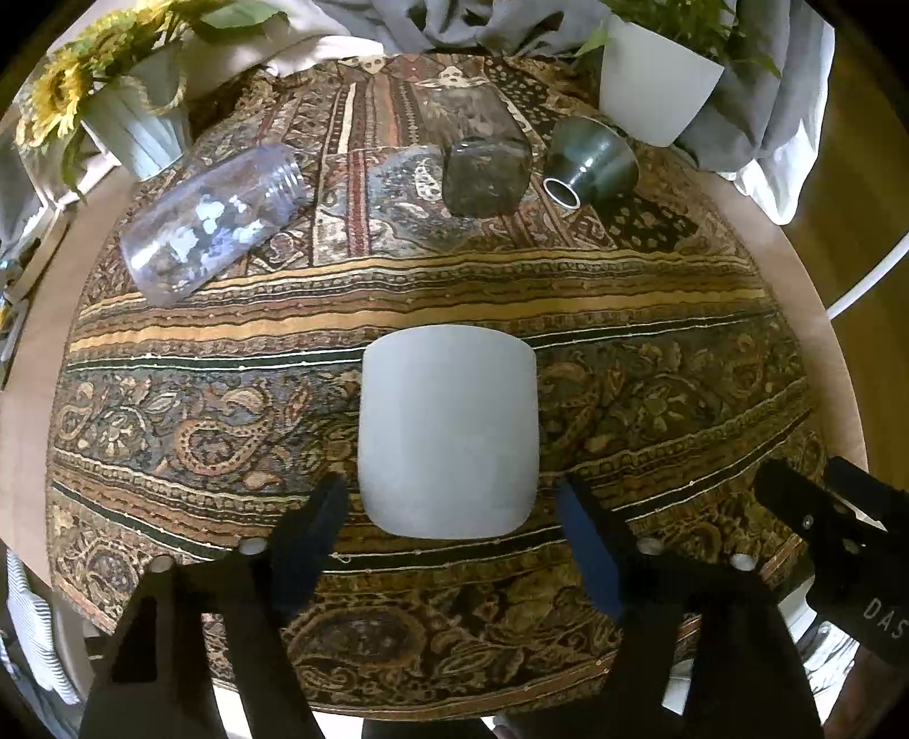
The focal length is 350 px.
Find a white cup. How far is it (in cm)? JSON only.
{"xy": [449, 432], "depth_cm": 10.1}
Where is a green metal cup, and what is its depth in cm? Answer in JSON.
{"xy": [591, 165], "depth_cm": 19.3}
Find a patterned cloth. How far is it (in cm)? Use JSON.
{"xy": [200, 416], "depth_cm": 16.0}
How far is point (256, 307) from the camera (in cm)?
18.6
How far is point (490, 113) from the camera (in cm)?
17.7
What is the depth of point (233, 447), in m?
0.155
